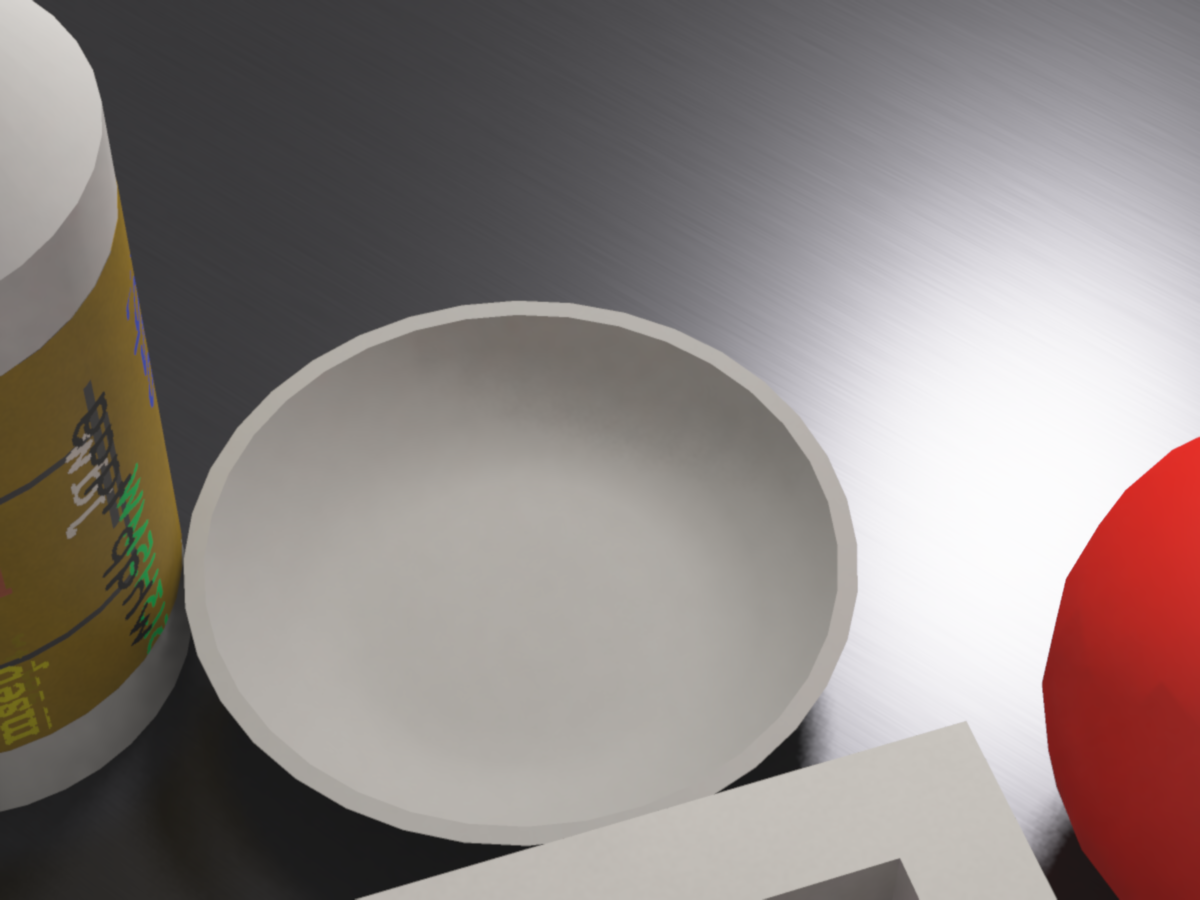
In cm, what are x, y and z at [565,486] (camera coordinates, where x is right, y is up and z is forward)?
(-0.5, -0.6, 44.2)

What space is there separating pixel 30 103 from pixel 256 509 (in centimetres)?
10.4

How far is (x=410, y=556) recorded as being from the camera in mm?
433

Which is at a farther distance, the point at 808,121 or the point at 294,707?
the point at 808,121

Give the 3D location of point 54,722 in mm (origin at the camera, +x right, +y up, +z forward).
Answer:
(-78, -39, 398)

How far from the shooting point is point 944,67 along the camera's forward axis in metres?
0.509

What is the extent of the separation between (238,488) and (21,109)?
10.1cm

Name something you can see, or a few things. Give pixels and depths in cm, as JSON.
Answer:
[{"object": "bowl", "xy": [520, 572], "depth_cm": 43.2}]

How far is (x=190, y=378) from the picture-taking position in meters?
0.461

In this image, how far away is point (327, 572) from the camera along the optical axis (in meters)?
0.430

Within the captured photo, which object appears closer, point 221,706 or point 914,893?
point 914,893

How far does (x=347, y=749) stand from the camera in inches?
15.95

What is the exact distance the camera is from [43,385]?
0.350 metres

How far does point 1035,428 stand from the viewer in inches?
17.95

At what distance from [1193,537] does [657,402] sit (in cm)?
11.1

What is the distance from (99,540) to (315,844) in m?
0.059

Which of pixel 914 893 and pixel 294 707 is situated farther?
pixel 294 707

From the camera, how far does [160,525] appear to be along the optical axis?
1.311ft
